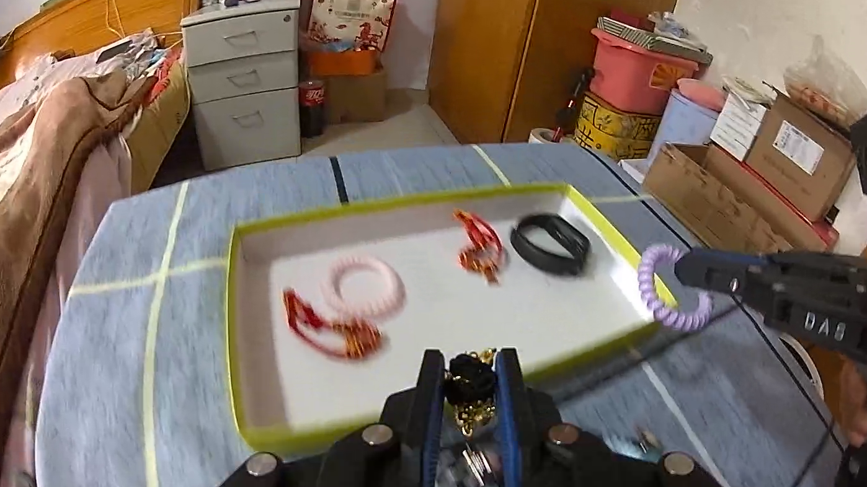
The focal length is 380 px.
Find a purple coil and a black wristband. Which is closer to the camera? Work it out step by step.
Purple coil: pixel (684, 321), depth ≈ 17.3 cm
Black wristband: pixel (571, 240), depth ≈ 30.3 cm
Compare the depths: 17.3 < 30.3
Closer to the camera: purple coil
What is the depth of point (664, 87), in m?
0.93
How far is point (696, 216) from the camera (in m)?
0.67
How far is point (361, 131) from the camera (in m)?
1.48
